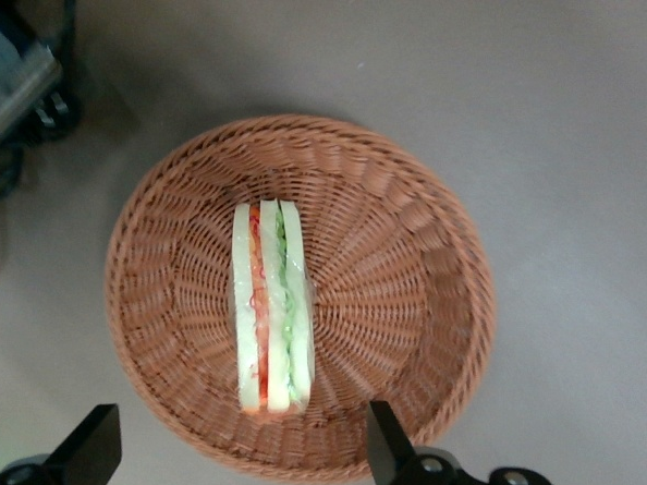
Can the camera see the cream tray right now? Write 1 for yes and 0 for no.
0

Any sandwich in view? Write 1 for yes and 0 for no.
1

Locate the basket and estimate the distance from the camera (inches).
<407, 219>, 13 inches

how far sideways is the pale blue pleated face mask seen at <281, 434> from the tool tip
Not in view.

